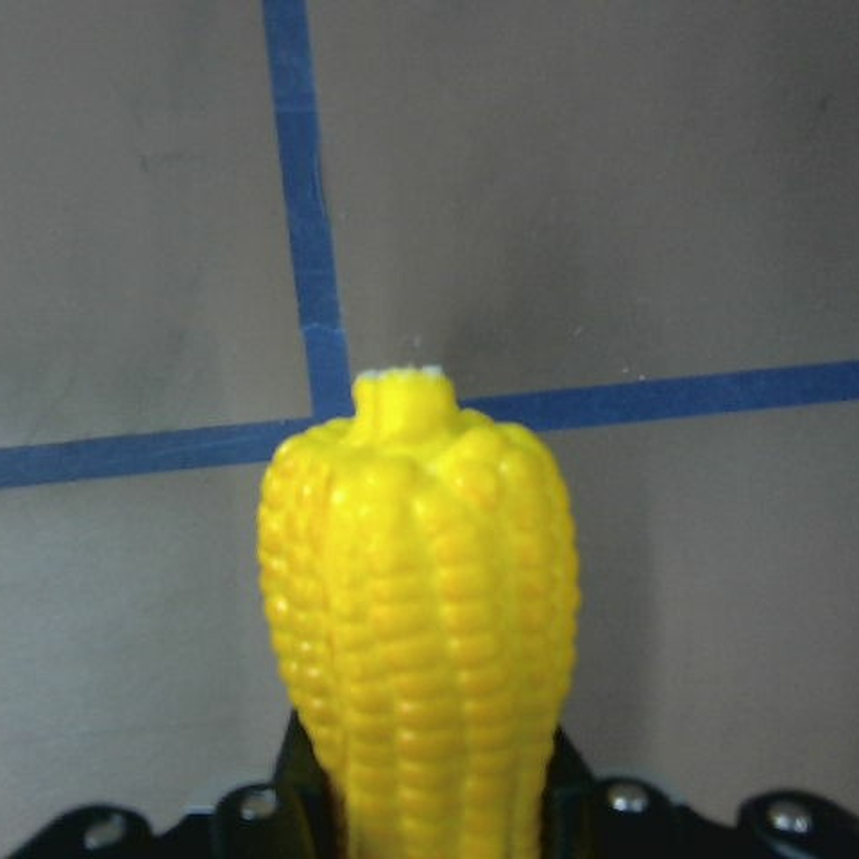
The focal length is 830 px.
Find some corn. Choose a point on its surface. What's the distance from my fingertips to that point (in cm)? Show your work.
Where the fingertips would meet: at (416, 731), depth ≈ 16.0 cm
Corn: at (419, 559), depth ≈ 11.7 cm
Ahead = object depth - fingertip depth = 11.7 - 16.0 = -4.3 cm
Right of the fingertips ≈ -0.3 cm
Down from the fingertips ≈ -4.0 cm
Distance = √(ahead² + right² + down²) = √((-4.3)² + (-0.3)² + (-4.0)²) = 5.9 cm
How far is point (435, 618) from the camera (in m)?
0.117
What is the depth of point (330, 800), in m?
0.128
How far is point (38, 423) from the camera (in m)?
0.200
